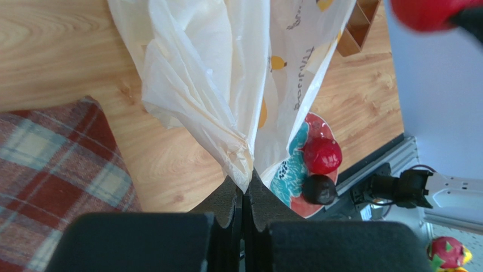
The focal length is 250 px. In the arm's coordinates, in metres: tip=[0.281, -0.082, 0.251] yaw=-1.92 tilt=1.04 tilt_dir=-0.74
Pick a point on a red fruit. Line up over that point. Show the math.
Red fruit: pixel (322, 152)
Spot straight below the gripper: (153, 157)
Gap right in the picture ≈ 0.296 m
Gap up in the picture ≈ 0.008 m
Picture right, in the arm's axes = (cos(yaw), sin(yaw)) = (cos(-1.92), sin(-1.92)) = (-0.342, -0.940)
Picture up, in the arm's axes = (-sin(yaw), cos(yaw)) = (0.940, -0.342)
Move = gap right · picture right + gap up · picture up = 0.296 · (-0.342, -0.940) + 0.008 · (0.940, -0.342) = (-0.094, -0.281) m
Target = tip + move = (0.281, -0.082) + (-0.094, -0.281) = (0.187, -0.363) m
Distance to move = √((-0.094)² + (-0.281)²) = 0.296 m
Lined up to begin with (within 0.02 m)? 0.296 ≥ 0.02, so no
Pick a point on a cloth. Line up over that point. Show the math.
Cloth: pixel (66, 181)
Spot straight below the gripper: (153, 157)
Gap right in the picture ≈ -0.101 m
Gap up in the picture ≈ -0.026 m
Picture right, in the arm's axes = (cos(yaw), sin(yaw)) = (cos(-1.92), sin(-1.92)) = (-0.342, -0.940)
Picture up, in the arm's axes = (-sin(yaw), cos(yaw)) = (0.940, -0.342)
Move = gap right · picture right + gap up · picture up = -0.101 · (-0.342, -0.940) + (-0.026) · (0.940, -0.342) = (0.010, 0.104) m
Target = tip + move = (0.281, -0.082) + (0.010, 0.104) = (0.291, 0.022) m
Distance to move = √(0.010² + 0.104²) = 0.104 m
Lined up to begin with (within 0.02 m)? 0.104 ≥ 0.02, so no
